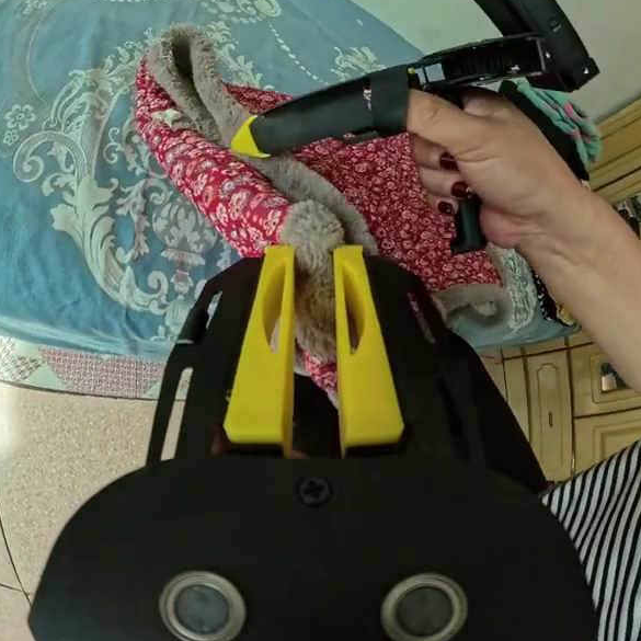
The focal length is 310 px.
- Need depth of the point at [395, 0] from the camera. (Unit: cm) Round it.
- 67cm
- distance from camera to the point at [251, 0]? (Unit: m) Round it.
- 0.43m
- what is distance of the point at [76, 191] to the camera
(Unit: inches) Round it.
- 10in
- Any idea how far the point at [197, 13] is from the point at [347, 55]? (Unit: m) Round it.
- 0.39m
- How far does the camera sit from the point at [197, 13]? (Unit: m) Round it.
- 0.36m
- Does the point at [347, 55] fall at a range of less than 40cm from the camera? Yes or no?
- no
